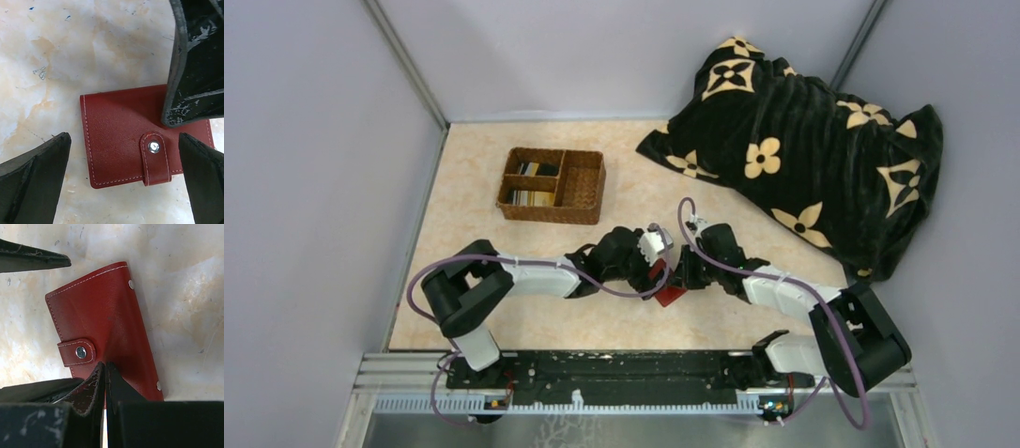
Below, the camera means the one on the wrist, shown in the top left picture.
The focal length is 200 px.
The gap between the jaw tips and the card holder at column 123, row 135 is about 11 mm.
